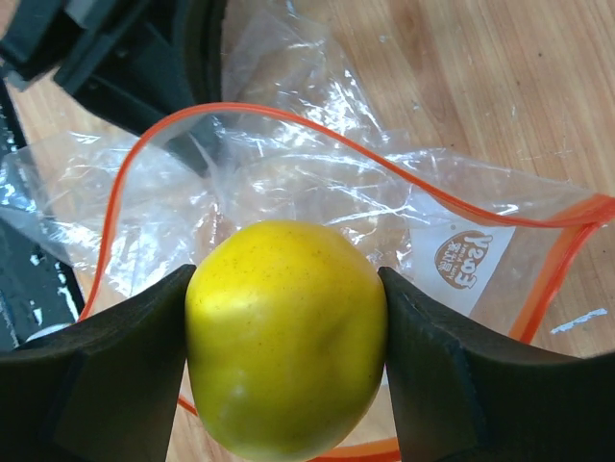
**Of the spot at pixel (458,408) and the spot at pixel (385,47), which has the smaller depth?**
the spot at pixel (458,408)

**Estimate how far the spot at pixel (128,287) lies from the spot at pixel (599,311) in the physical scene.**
~28 cm

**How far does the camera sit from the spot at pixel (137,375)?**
~9 cm

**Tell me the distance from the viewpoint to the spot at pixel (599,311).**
~18 cm

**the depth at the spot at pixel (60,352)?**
~7 cm

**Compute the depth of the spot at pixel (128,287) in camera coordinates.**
~26 cm

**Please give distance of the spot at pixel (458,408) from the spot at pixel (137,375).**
~7 cm

